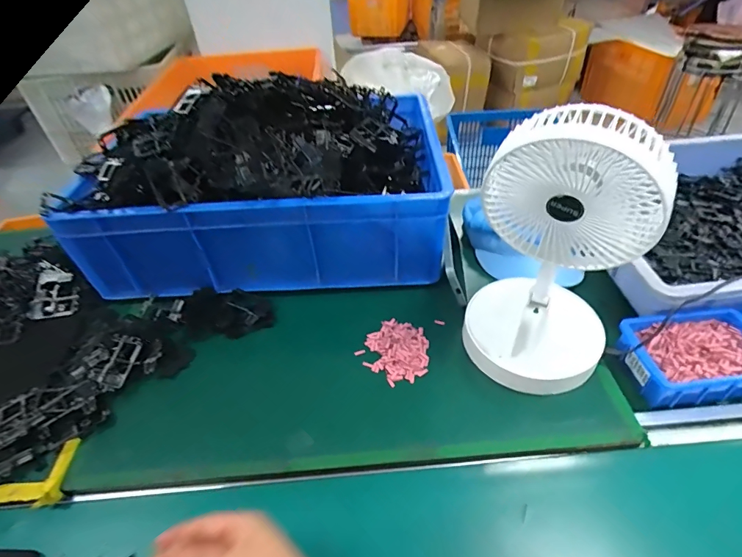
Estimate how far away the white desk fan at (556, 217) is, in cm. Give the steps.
Edge pixels: (621, 109), (486, 376)
Physical size ≈ 31.2 cm
Size in pixels = √((621 − 486)² + (376 − 109)²) = 299 px
Focal length ≈ 430 px
Distance from the camera = focal length × physical size / size in pixels = 430 × 31.2 / 299 = 44.9 cm
